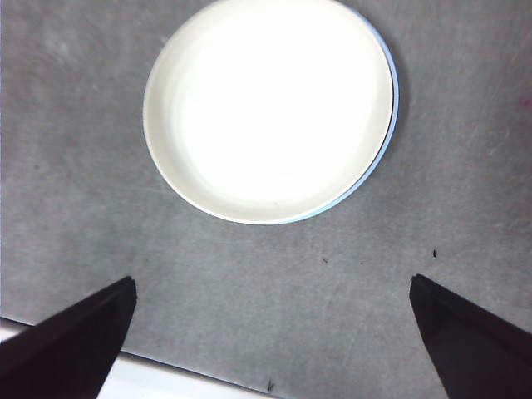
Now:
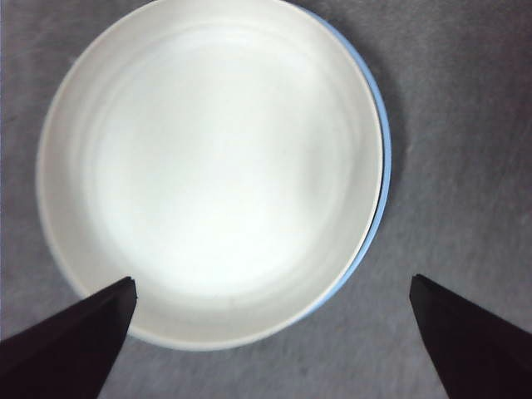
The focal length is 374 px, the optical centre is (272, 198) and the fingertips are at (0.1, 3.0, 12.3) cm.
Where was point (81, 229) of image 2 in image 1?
[167, 147]
